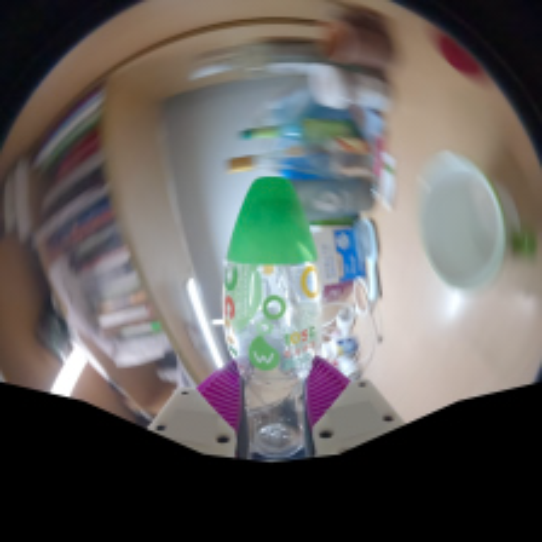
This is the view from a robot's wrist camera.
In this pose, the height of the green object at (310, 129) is 20 centimeters.
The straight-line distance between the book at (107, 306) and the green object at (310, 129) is 58 centimeters.
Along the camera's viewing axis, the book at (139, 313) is 38 centimeters out.
